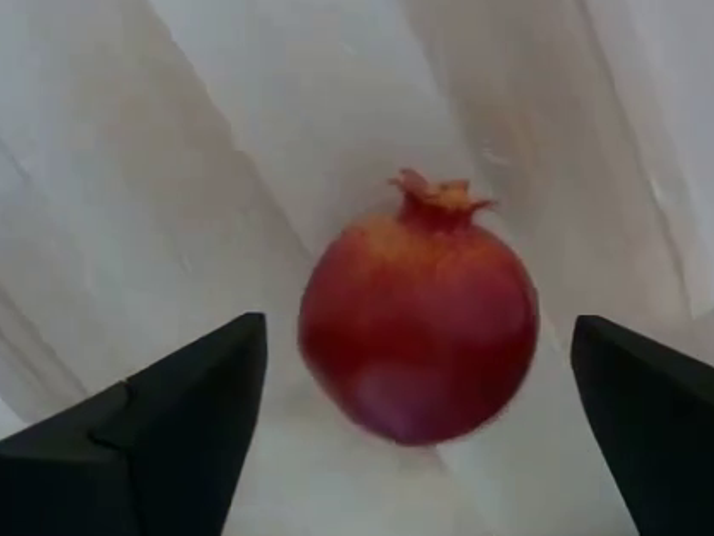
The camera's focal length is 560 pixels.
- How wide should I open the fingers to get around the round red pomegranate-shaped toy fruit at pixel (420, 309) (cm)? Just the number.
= 4.5
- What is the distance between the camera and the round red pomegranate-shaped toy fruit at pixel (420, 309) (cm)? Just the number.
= 9.6
